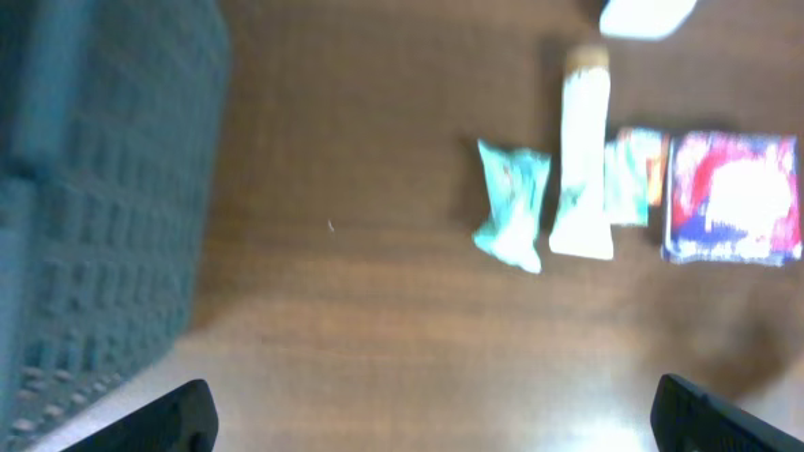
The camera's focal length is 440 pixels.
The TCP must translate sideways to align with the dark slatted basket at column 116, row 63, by 17 cm left.
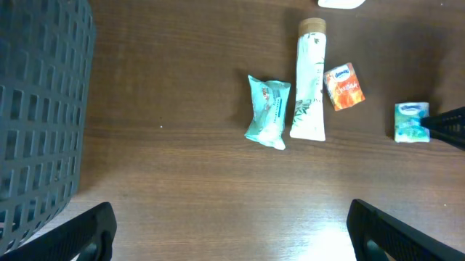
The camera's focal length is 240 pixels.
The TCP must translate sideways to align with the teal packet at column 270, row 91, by 6 cm right.
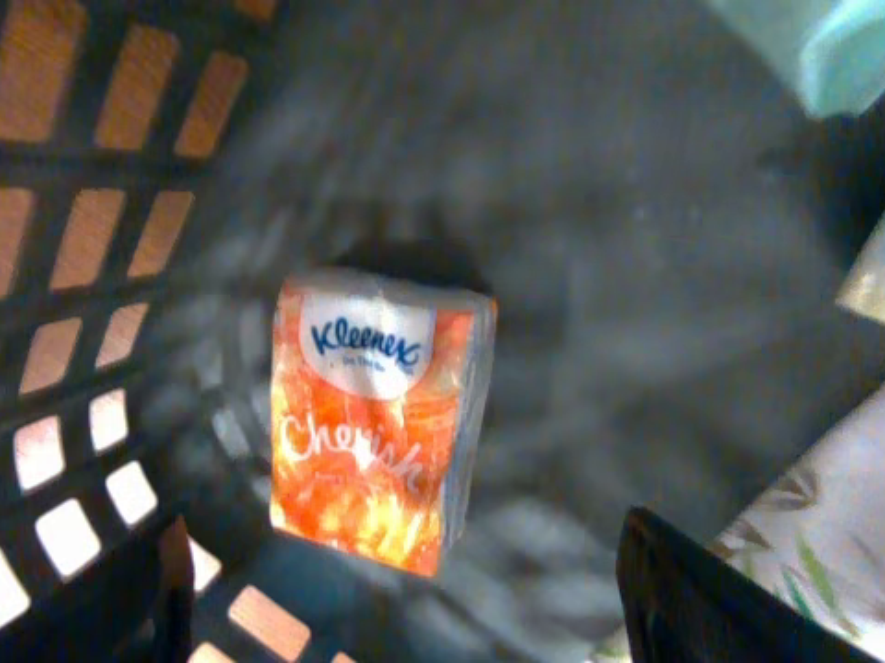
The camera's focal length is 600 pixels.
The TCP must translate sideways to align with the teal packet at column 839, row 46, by 7 cm right.
